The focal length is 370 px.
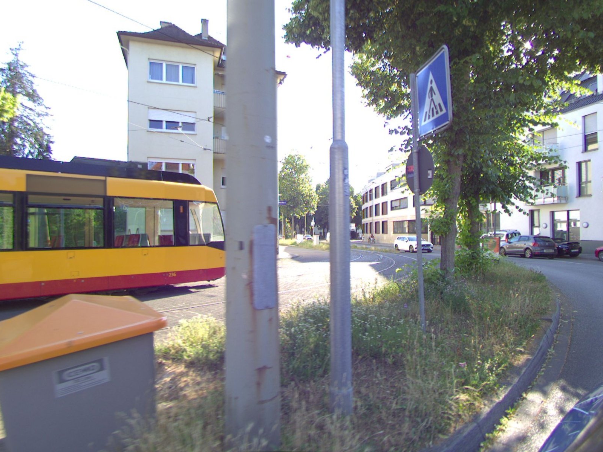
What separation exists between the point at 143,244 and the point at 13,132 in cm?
3758

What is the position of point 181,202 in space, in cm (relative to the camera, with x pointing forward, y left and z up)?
(1038, 339, 63)

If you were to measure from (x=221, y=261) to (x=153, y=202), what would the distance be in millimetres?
3008

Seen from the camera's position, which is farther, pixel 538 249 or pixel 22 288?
pixel 538 249

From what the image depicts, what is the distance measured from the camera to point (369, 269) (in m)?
16.4

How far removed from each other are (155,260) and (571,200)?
30.3m

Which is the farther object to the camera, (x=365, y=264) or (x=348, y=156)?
(x=365, y=264)

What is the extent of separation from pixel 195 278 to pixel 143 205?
3.31 meters

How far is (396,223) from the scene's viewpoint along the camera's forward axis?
57.1 m

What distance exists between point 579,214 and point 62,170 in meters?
35.4

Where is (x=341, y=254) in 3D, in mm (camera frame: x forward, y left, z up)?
(28143, -2976, -2078)

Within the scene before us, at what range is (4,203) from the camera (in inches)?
302

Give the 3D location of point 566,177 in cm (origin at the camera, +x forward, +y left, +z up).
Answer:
(2968, -2027, 356)

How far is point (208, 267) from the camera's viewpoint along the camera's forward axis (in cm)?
1088

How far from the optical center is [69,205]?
28.0 ft

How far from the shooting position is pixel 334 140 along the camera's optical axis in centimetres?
284

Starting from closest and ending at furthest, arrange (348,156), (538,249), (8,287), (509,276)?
(348,156) → (8,287) → (509,276) → (538,249)

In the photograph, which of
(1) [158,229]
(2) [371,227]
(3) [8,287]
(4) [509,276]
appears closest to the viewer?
(3) [8,287]

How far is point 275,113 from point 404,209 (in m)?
53.1

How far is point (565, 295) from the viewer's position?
342 inches

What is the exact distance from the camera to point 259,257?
2468 cm

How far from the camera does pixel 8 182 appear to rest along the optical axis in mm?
7752
